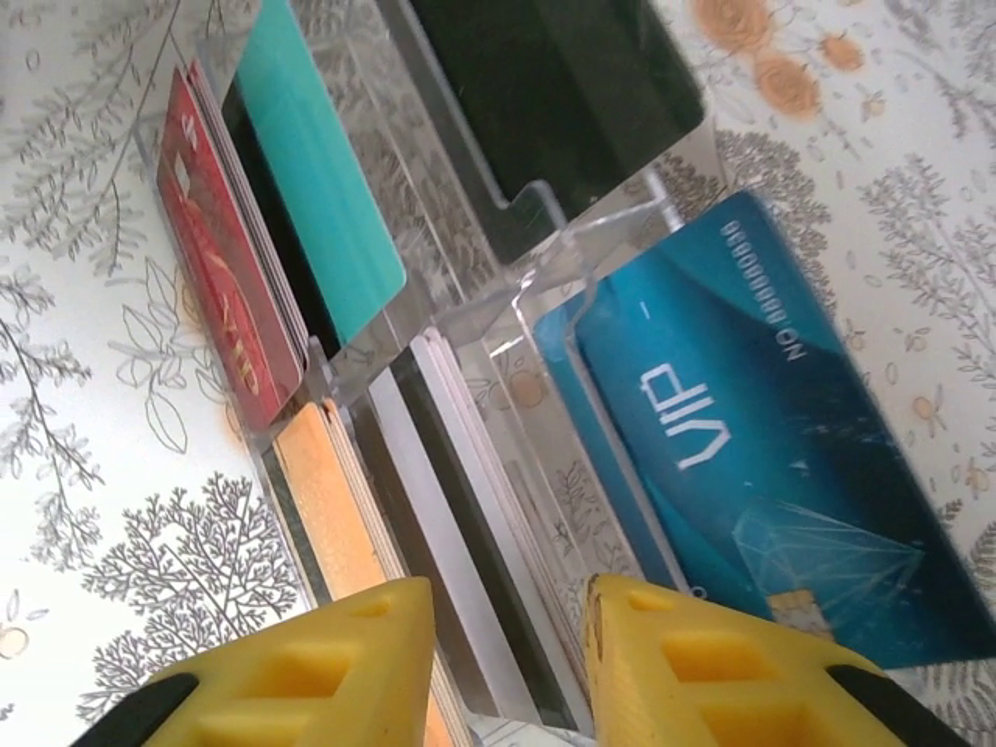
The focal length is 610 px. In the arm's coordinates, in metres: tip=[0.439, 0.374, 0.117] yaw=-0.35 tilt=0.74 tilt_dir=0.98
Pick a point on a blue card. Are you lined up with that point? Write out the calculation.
Blue card: pixel (747, 452)
Going straight down, the gripper lands at: (468, 588)
Error right in the picture ≈ 0.046 m
Error up in the picture ≈ 0.024 m
Picture right, in the arm's axes = (cos(yaw), sin(yaw)) = (cos(-0.35), sin(-0.35)) = (0.939, -0.343)
Picture up, in the arm's axes = (-sin(yaw), cos(yaw)) = (0.343, 0.939)
Move = error right · picture right + error up · picture up = 0.046 · (0.939, -0.343) + 0.024 · (0.343, 0.939) = (0.051, 0.007) m
Target = tip + move = (0.439, 0.374) + (0.051, 0.007) = (0.490, 0.381) m
Distance to move = √(0.051² + 0.007²) = 0.051 m
Lined up (within 0.02 m)? 0.051 ≥ 0.02, so no
